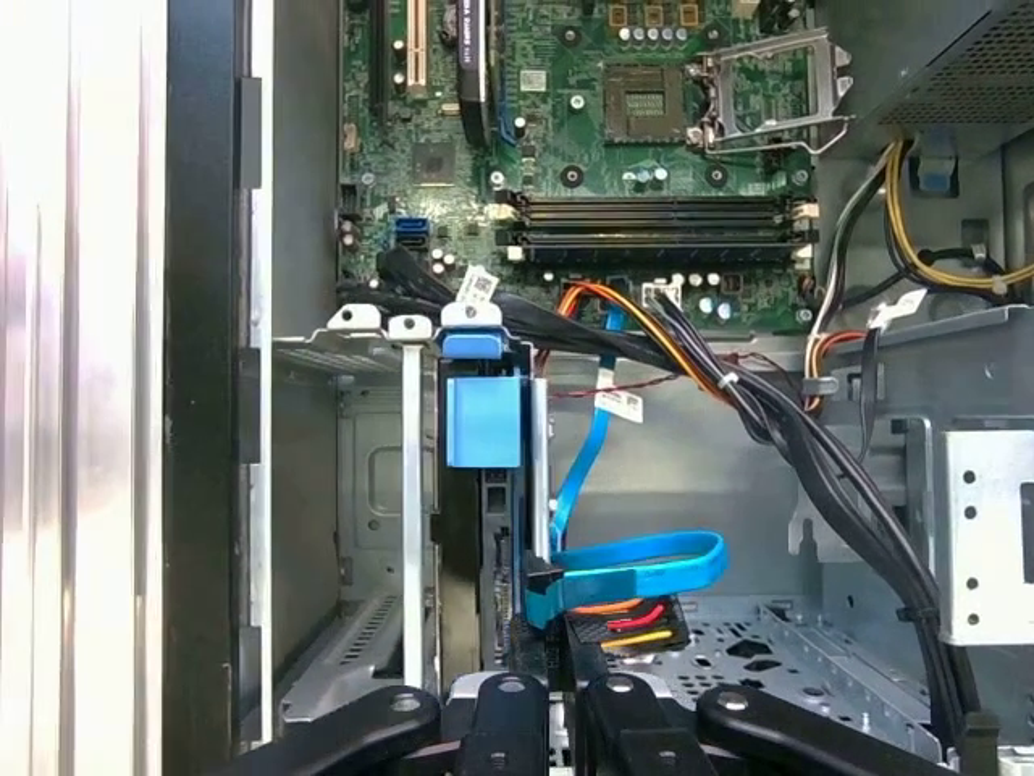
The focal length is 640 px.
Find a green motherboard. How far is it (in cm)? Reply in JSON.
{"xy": [590, 112], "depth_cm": 33.2}
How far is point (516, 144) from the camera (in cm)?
33.1
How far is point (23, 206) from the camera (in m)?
0.350
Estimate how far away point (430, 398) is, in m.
0.194
